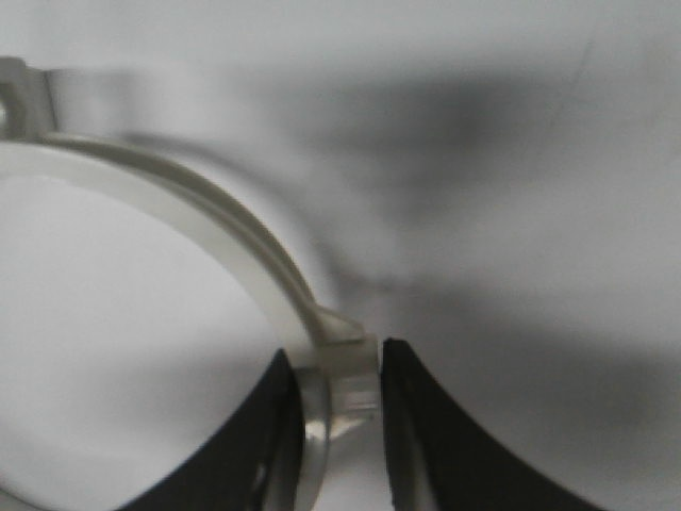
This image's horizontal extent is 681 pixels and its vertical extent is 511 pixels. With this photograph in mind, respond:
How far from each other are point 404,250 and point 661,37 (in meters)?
0.086

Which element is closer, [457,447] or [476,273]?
[457,447]

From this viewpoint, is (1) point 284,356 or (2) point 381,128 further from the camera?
(2) point 381,128

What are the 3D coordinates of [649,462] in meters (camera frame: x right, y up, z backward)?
(0.091, -0.064, -0.154)

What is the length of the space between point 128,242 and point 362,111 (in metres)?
0.073

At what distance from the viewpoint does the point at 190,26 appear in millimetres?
136

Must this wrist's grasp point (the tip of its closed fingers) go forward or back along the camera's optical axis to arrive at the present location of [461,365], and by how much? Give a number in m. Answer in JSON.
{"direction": "forward", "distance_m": 0.033}

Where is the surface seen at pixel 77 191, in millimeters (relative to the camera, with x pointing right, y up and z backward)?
(-70, 14, -143)

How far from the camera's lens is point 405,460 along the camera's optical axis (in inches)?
2.78

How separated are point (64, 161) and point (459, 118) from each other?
0.309 feet

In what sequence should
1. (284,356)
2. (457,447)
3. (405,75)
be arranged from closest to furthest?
(457,447) → (284,356) → (405,75)

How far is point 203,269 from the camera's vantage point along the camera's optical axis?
14.6cm

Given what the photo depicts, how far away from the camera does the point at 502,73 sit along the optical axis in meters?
0.138

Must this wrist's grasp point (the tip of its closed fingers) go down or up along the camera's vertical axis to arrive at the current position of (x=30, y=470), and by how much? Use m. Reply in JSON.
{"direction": "down", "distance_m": 0.033}

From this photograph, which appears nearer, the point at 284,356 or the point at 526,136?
the point at 284,356

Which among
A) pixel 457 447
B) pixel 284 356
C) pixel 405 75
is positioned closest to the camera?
pixel 457 447

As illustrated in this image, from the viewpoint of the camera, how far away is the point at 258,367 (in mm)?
150

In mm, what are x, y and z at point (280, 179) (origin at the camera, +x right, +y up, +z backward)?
(-15, 17, -142)

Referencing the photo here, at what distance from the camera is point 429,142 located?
14.0cm

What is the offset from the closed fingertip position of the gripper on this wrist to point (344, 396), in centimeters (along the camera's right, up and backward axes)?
(-0.2, 0.3, 1.7)

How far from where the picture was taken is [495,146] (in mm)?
140

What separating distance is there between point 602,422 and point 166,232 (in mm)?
135

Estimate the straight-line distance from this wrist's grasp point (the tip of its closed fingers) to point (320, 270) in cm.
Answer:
3.8

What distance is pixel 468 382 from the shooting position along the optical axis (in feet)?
0.493

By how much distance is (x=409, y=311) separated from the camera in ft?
0.483

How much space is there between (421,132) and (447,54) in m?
0.021
